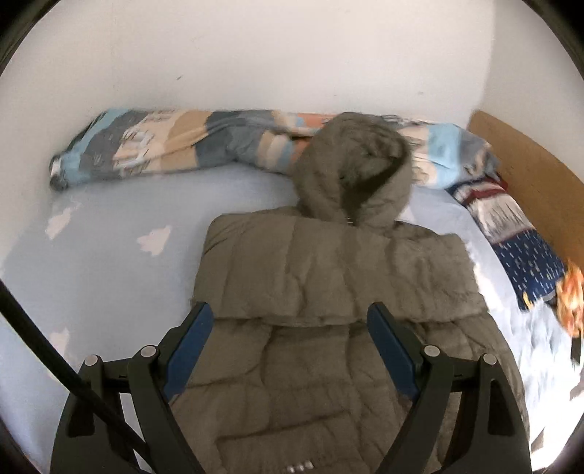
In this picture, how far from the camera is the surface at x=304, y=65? 757 millimetres
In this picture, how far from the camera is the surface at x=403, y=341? 74 millimetres
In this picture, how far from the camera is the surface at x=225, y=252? 293 millimetres
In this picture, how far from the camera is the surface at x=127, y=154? 502 millimetres
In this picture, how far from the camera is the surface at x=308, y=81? 814 millimetres
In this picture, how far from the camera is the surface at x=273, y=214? 352 millimetres
